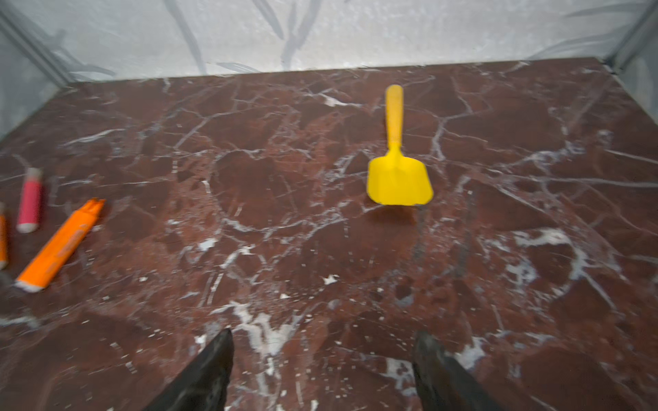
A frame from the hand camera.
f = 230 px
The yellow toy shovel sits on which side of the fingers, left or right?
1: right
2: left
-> 1
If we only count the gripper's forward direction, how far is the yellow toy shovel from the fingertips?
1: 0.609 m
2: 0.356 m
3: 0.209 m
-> 3
